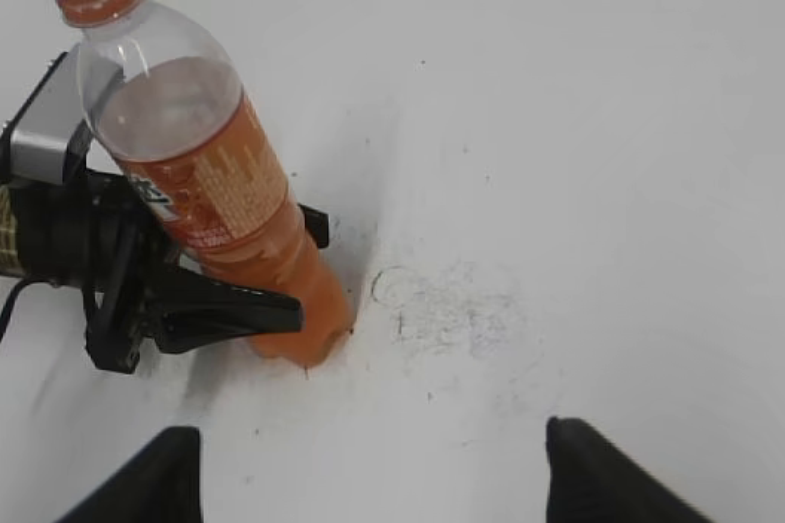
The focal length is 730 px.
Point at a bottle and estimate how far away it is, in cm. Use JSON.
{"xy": [167, 104], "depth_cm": 25.2}
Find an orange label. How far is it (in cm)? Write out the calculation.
Position in the image: (214, 193)
Edges: (156, 213), (272, 152)
Size in the image = √((272 − 156)² + (213 − 152)²) = 131 px
Real size ≈ 5.2 cm
Distance = focal length × real size / size in the image = 730 × 5.2 / 131 = 29.0 cm
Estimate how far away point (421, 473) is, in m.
0.359
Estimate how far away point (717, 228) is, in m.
0.395
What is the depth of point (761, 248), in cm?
38.3
